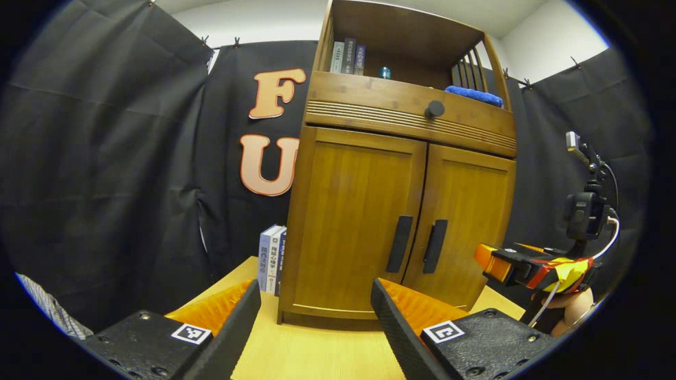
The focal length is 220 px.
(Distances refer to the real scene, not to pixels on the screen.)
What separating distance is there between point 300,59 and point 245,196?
0.905 m

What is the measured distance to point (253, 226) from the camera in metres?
1.084

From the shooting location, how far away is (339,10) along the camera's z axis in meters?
0.535

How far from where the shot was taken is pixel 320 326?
55.2 centimetres

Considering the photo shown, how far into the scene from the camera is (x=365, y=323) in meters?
0.580

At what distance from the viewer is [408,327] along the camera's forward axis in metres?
0.088

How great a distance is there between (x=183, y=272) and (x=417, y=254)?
112.6 centimetres

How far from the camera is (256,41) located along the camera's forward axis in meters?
1.001

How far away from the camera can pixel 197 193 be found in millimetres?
1012

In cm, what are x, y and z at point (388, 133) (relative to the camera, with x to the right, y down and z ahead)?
(11.4, -14.1, 46.7)

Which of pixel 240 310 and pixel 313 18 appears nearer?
pixel 240 310

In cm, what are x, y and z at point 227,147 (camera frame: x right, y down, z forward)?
(-57.8, -24.8, 103.5)

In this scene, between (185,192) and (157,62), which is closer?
(157,62)

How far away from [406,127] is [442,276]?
425mm

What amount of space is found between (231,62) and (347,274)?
137.3cm

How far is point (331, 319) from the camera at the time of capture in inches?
23.48

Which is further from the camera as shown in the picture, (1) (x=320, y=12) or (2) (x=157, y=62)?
(1) (x=320, y=12)
